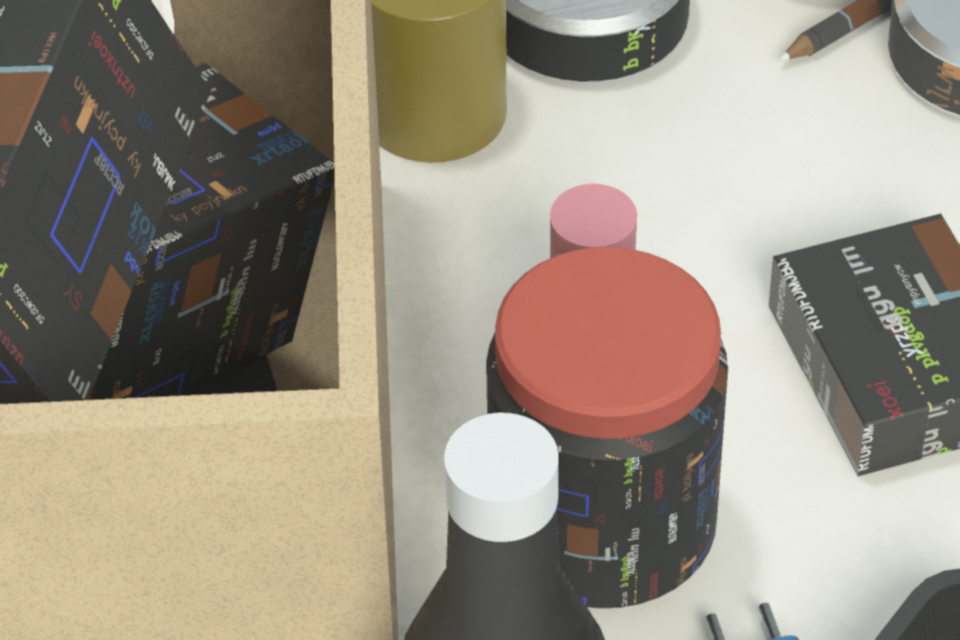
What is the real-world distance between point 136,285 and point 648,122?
305mm

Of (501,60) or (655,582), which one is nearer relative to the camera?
(655,582)

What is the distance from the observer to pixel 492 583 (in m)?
0.79

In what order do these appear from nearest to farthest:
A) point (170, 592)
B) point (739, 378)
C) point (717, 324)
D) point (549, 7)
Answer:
point (170, 592) → point (717, 324) → point (739, 378) → point (549, 7)

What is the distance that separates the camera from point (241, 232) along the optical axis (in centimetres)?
97.4

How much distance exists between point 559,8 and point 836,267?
0.557 feet

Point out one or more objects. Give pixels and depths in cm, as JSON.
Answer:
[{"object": "box", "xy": [878, 337], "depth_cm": 106.5}]

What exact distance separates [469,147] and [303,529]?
0.36 meters

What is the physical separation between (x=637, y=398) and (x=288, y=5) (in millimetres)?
225

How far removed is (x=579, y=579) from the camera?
3.299ft

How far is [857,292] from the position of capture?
1.08 meters

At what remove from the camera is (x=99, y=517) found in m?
0.82

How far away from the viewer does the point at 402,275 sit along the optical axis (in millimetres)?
1129

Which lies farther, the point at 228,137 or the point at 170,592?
the point at 228,137

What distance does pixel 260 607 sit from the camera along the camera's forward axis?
33.89 inches

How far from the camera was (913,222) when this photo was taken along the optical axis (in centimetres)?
110.2

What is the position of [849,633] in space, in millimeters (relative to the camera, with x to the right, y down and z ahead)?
(128, 108, 1015)

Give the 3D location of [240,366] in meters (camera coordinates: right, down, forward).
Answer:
(-0.084, 0.016, 1.028)
